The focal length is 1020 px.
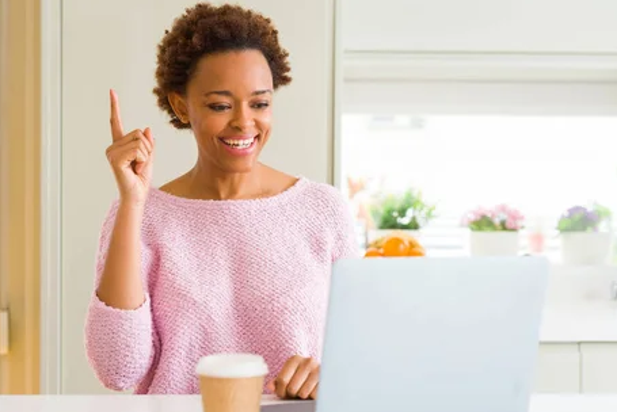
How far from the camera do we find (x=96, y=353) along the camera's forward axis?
1711 mm

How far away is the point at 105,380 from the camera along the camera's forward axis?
1756mm

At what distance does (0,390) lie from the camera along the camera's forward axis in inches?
120

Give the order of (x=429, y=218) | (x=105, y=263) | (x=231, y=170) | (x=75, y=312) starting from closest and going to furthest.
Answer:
(x=105, y=263)
(x=231, y=170)
(x=75, y=312)
(x=429, y=218)

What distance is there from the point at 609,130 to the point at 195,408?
2.63 m

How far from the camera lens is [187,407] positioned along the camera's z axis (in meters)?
1.45

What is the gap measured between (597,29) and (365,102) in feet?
2.74

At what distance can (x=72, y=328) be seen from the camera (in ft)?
9.31

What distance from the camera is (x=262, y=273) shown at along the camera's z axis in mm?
1912

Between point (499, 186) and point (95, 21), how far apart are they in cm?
161

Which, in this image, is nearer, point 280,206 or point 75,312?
point 280,206

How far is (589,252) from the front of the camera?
11.8 feet

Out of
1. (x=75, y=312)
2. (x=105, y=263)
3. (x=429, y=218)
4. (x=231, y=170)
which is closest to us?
(x=105, y=263)

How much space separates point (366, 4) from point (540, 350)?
1.15 m

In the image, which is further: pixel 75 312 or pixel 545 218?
pixel 545 218

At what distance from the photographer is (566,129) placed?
3.69 m

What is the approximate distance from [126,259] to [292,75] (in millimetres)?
1319

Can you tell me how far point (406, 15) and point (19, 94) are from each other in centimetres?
118

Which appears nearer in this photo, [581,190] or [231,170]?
[231,170]

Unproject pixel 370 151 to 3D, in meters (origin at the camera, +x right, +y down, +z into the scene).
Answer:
(0.22, -0.20, 3.64)

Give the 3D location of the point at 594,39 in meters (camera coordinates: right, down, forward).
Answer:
(0.88, -0.51, 3.16)

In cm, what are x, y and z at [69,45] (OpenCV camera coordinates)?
(-66, -44, 283)

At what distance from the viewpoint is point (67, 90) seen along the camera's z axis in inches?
111
